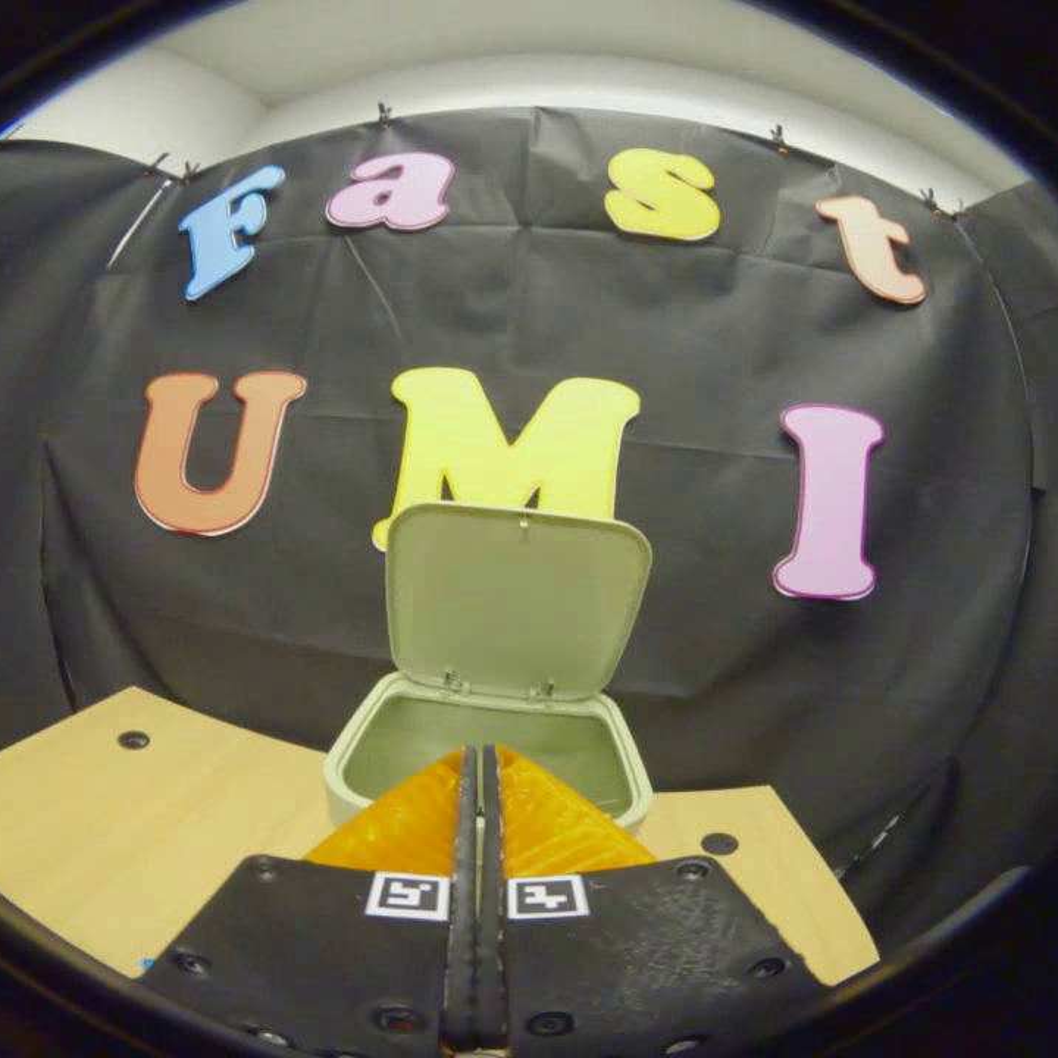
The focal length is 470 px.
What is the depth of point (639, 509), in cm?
58.5
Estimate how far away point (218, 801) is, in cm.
45.1
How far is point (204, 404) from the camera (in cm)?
61.3
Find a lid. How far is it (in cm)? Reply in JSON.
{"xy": [513, 582], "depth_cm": 36.6}
